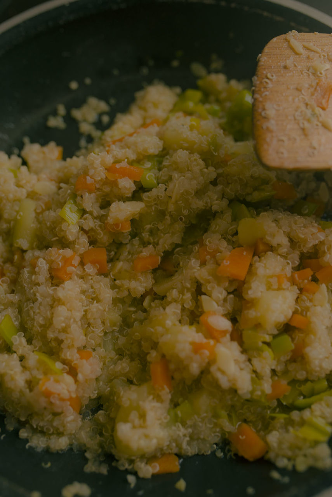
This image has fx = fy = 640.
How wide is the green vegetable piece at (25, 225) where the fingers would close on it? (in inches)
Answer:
Approximately 0.3 in.
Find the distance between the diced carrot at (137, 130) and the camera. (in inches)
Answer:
The depth is 10.6 in.
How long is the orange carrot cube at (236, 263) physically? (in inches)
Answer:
I'd say 0.6 in.
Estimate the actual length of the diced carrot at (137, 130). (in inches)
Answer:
Estimated 1.0 in.
